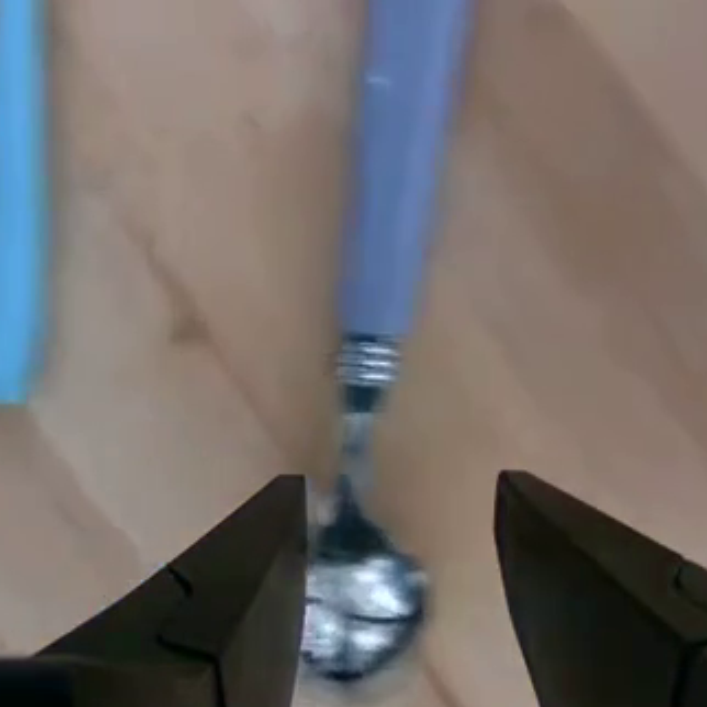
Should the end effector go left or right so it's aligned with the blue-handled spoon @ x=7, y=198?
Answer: Left.
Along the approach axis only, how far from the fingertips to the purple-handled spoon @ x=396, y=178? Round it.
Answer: 3 cm.
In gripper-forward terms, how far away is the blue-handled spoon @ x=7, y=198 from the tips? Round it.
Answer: 5 cm.
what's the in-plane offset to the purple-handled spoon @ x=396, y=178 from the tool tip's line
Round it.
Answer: Left 0 cm, up 5 cm.
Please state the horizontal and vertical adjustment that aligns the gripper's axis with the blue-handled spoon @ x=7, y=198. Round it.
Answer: Left 8 cm, up 4 cm.
